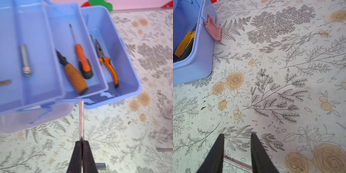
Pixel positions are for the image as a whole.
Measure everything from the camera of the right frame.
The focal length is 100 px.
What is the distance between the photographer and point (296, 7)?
0.26m

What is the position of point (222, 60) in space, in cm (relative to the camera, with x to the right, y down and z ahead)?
(-9.4, -6.1, 22.9)

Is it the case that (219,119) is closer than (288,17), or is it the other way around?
(219,119)

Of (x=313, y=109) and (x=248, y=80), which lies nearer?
(x=313, y=109)

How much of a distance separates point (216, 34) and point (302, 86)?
0.792ft

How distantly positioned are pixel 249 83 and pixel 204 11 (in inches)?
7.66

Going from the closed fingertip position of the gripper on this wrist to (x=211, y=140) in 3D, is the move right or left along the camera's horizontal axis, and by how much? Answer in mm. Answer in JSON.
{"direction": "left", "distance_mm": 64}

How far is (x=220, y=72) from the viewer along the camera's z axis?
0.22 metres

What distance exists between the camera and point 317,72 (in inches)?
7.54

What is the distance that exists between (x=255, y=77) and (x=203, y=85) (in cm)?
12.4

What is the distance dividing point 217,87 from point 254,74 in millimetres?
85

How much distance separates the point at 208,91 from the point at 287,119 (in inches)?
6.45

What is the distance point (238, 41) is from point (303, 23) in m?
0.15

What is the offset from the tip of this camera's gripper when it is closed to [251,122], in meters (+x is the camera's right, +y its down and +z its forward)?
(0.008, 0.010, 0.077)

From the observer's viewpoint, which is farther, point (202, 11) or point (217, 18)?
point (217, 18)

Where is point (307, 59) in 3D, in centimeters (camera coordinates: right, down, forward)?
(8.3, -4.7, 20.3)

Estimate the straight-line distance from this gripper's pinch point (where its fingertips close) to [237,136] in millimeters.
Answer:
79

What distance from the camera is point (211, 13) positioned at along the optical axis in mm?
261

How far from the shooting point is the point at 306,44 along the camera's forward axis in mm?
216

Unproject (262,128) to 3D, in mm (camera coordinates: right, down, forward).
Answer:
(2, 64, 165)

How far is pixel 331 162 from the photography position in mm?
145

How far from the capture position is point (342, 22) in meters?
0.22

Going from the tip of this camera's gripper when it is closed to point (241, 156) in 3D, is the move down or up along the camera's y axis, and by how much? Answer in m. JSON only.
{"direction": "down", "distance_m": 0.055}

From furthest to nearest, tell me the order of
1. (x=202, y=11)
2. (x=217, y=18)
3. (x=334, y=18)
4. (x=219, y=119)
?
(x=217, y=18) > (x=334, y=18) > (x=202, y=11) > (x=219, y=119)

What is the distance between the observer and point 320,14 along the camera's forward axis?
239 millimetres

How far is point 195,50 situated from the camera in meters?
0.15

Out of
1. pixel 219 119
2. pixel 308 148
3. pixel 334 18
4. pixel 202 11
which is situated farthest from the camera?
pixel 334 18
